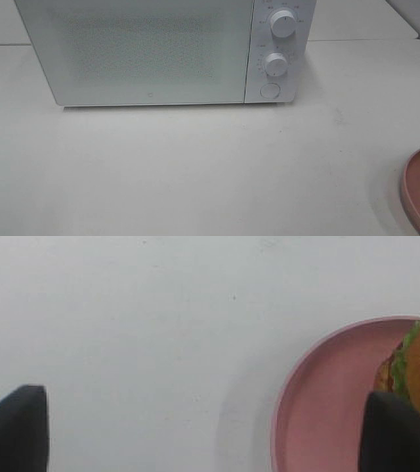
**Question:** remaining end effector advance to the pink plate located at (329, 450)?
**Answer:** 20.1 cm

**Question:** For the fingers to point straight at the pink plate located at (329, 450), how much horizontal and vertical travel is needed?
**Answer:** 8.1 cm to the right, 16.1 cm down

